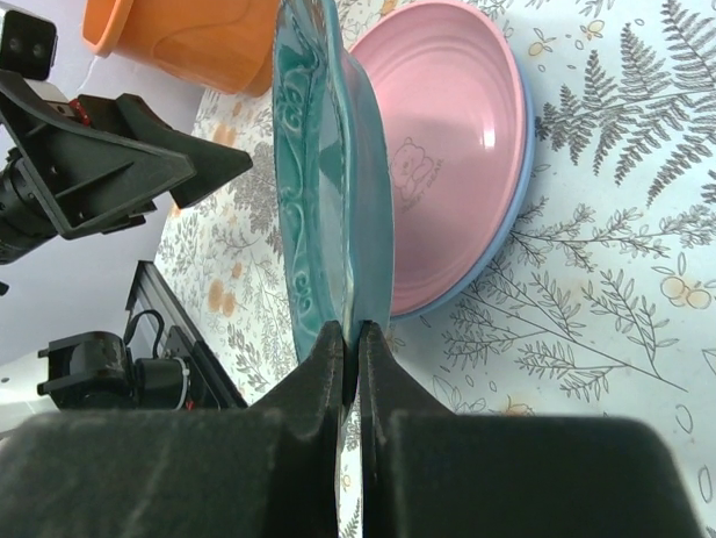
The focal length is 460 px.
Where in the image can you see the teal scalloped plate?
(324, 187)

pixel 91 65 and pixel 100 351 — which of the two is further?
pixel 91 65

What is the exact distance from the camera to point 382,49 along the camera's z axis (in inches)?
12.63

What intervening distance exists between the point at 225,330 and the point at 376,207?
405 millimetres

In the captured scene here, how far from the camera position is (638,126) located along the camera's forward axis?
21.7 cm

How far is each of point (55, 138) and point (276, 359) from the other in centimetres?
24.6

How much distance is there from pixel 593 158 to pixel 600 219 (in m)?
0.032

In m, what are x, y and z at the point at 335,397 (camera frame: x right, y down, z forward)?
(-0.004, 0.024, 0.086)

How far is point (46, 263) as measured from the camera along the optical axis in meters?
0.695

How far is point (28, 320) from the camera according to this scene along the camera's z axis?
0.710 meters

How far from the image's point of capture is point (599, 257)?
221 millimetres

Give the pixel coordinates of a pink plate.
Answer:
(450, 129)

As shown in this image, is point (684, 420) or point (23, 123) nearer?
point (684, 420)

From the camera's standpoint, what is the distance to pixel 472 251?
24.9cm

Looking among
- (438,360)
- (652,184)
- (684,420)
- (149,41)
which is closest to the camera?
(684,420)

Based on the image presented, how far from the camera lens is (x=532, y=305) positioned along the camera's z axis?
243 mm

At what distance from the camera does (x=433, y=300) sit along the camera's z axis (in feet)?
0.827

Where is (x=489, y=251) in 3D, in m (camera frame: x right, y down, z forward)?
(0.068, -0.009, 0.237)

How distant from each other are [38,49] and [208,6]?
0.562 feet
